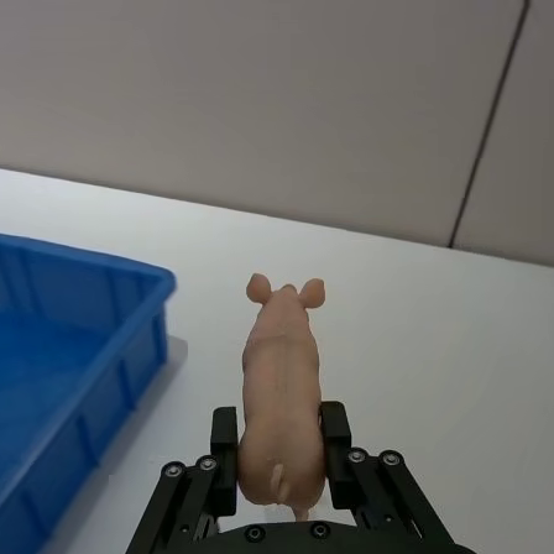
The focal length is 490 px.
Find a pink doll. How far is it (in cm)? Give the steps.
Location: (280, 364)
Edge pixels: (243, 397), (321, 397)
Span in the image = 321 − 243 = 78 px
True span ≈ 2.7 cm
Depth = focal length × true span ÷ span in the image = 490 × 2.7 ÷ 78 = 17.0 cm
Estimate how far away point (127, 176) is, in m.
0.59
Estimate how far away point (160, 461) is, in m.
0.30
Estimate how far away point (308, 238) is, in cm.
51.9
